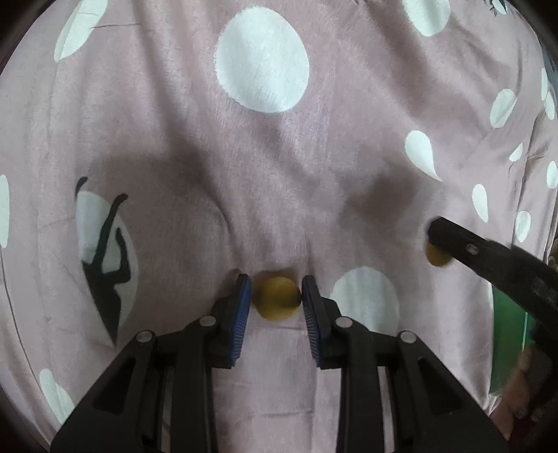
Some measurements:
Query: What depth would a depth sensor at the camera report for the spot at pixel [391, 291]?
Result: 0.153 m
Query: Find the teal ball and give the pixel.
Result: Not in the image
Query: How far are the spot at pixel [295, 346] and the small yellow ball near [276, 298] from each other?
Result: 0.040 m
Query: Tell me if the spot at pixel [164, 117] is beyond 0.04 m from the camera. Write 1 for yes and 0 for no.
Result: 1
Query: Where in the image can you see the dotted cloth?
Result: [174, 157]
